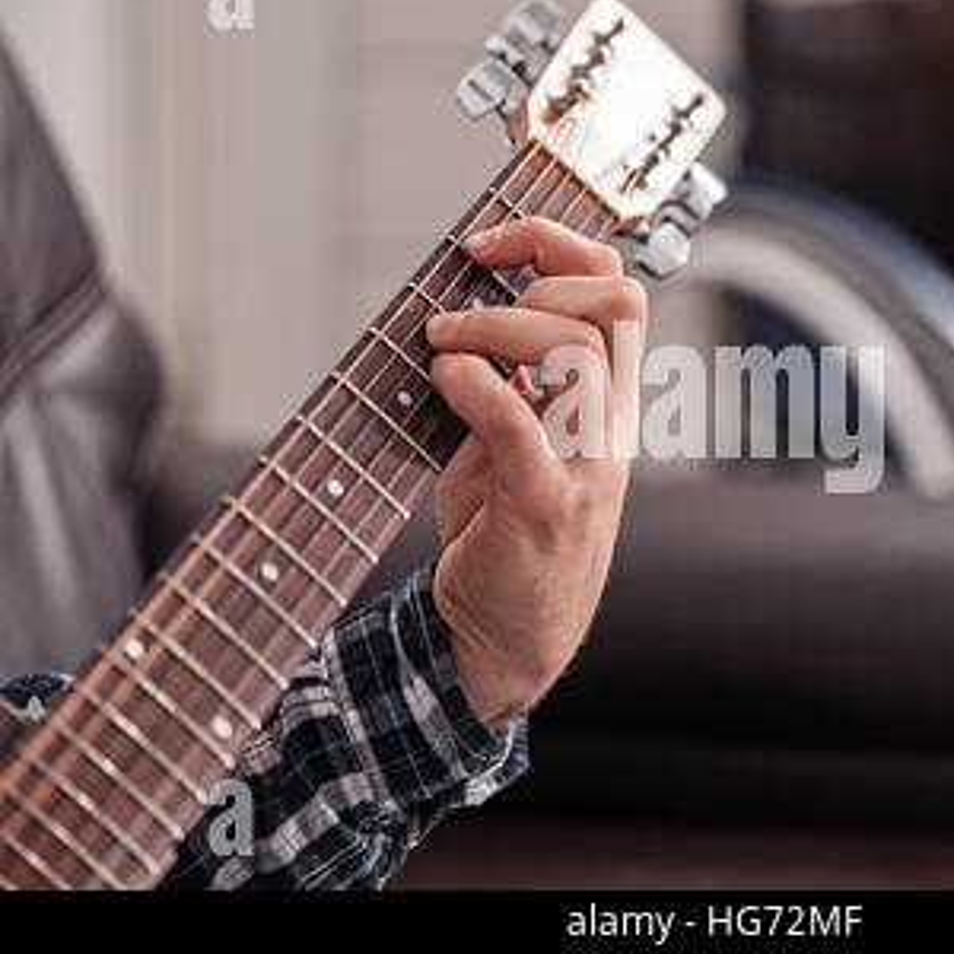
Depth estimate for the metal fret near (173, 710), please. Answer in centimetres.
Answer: That's 96.5 centimetres.
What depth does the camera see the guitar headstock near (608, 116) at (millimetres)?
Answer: Roughly 1111 millimetres.
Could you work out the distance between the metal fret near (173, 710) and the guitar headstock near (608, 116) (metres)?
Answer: Around 0.275 metres.
